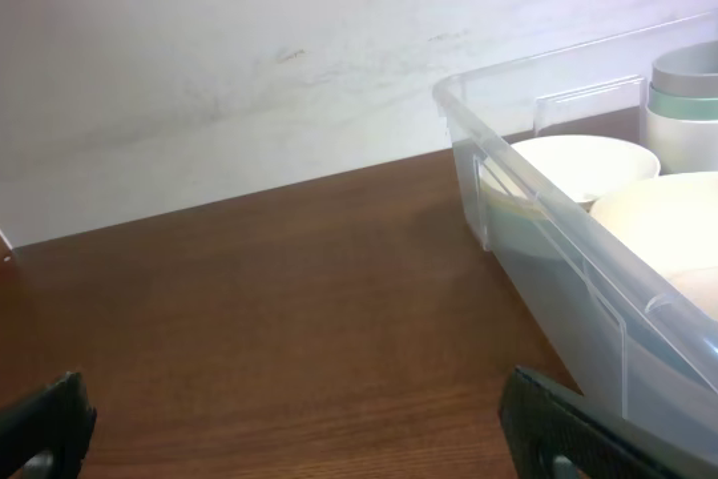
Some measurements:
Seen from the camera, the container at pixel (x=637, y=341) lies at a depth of 166 mm.
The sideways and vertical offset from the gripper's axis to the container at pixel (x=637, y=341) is 132 mm to the right and 36 mm down.
